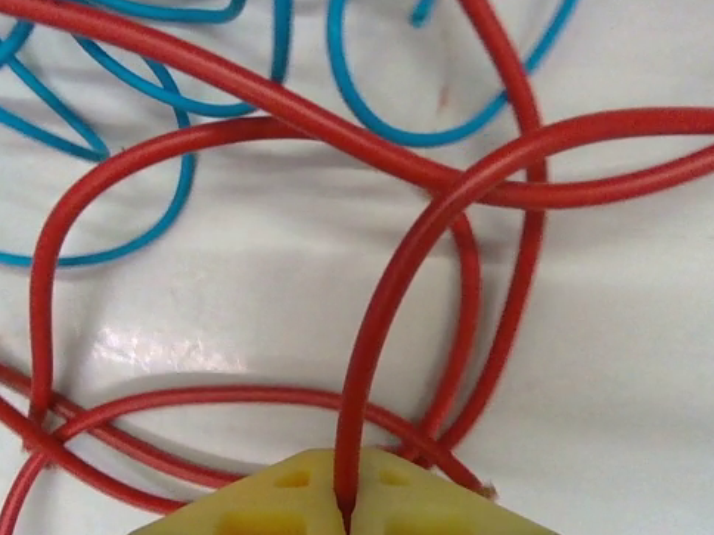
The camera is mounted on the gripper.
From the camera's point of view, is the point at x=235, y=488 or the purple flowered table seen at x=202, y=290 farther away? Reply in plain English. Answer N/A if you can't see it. N/A
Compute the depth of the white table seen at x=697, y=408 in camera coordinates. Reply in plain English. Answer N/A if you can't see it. Depth: 9.9 centimeters.
